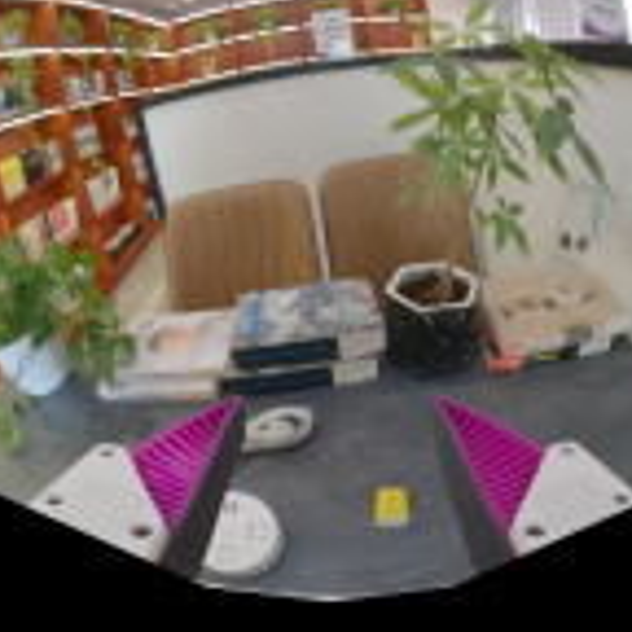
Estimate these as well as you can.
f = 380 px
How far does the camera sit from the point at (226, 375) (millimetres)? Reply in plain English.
It's roughly 532 mm from the lens.
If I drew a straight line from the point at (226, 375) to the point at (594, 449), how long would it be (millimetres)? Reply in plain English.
I get 497 mm.
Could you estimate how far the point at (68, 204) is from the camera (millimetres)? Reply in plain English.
Depth: 2175 mm.
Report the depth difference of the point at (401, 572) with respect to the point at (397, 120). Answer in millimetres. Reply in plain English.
-182 mm.
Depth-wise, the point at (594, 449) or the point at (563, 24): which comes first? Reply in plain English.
That would be the point at (594, 449).
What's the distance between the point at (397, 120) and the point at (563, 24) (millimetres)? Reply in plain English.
It comes to 2936 mm.
